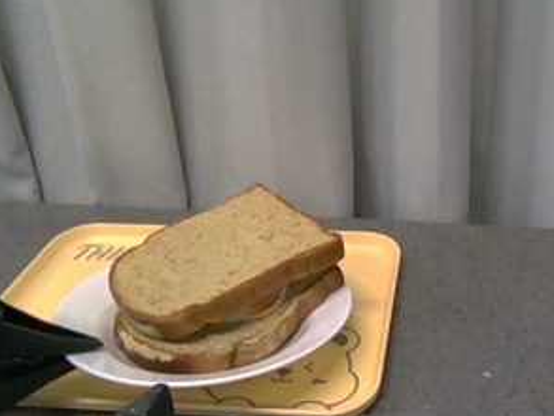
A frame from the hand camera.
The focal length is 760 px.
(1) In this photo, does the point at (271, 348) lie less than 20cm from the point the shot was taken from?
Solution: no
(2) is the point at (135, 205) closer than 40cm to the camera
Solution: no
(3) The point at (367, 407) vs the point at (435, 135), which is nearer the lens? Tell me briefly.
Solution: The point at (367, 407), it seems.
(4) closest to cam between the point at (549, 246) and the point at (346, 309)? Tell me briefly.
Solution: Looks like the point at (346, 309).
(5) Looking at this photo, what's the depth of the point at (19, 120), in cm? Roughly is fine. Tell me briefly.
Solution: Looks like 79cm.
(6) From the point at (19, 120), how far is the point at (271, 348), in cm? Roughly is fine. Tell me briefly.
Solution: Approximately 42cm.
